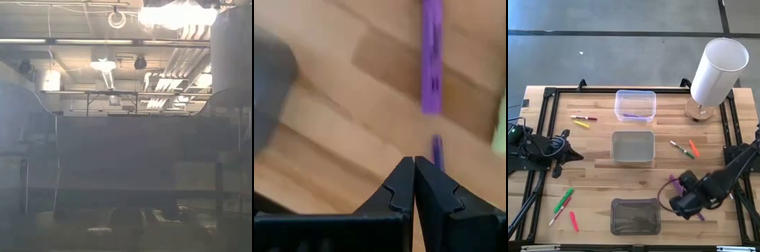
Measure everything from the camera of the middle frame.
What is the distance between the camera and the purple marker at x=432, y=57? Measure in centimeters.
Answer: About 19 centimeters
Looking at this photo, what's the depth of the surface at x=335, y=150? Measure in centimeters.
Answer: About 24 centimeters
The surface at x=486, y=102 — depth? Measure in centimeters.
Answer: About 21 centimeters
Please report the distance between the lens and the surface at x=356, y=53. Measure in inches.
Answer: About 8 inches
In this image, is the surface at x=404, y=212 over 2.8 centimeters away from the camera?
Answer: Yes
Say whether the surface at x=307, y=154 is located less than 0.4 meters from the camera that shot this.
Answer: Yes
